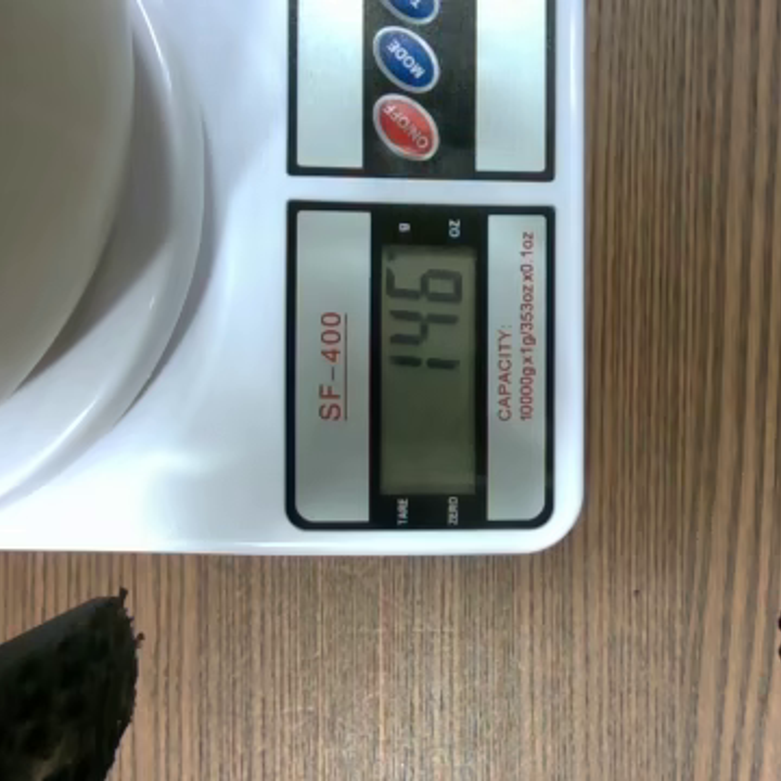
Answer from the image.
In the wrist camera image, the vertical offset of the blue button at (406, 61) from the gripper's pointing line is 2.7 in up.
The fingertips would come level with the red button at (406, 129) after a forward move of 3.4 in.
The left/right gap between the gripper fingers and the blue button at (406, 61) measures 0.6 in to the left.
The scale at (300, 393) is located 2.8 in from the end effector's fingertips.
The lateral shift required before the jaws line up with the red button at (406, 129) is 0.6 in to the left.
Measured along the approach axis, the fingertips are short of the blue button at (406, 61) by 3.6 in.
